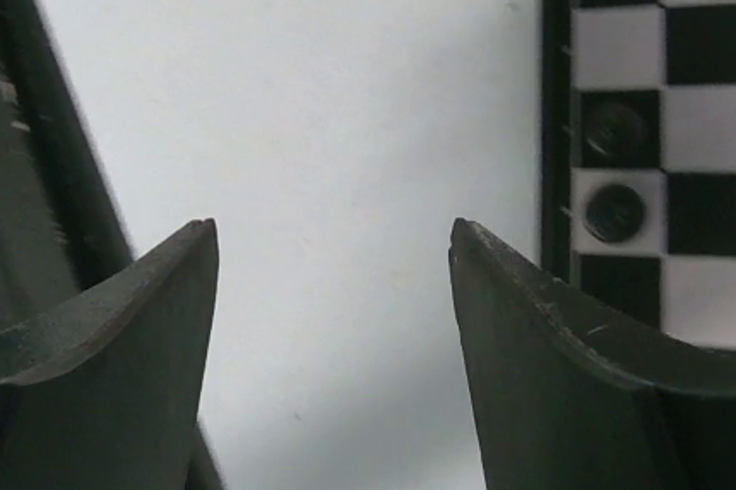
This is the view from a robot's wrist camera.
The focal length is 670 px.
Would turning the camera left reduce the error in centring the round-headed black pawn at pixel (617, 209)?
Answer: no
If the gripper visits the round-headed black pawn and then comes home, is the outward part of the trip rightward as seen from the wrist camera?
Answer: yes
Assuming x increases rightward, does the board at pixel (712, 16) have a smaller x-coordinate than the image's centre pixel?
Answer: no
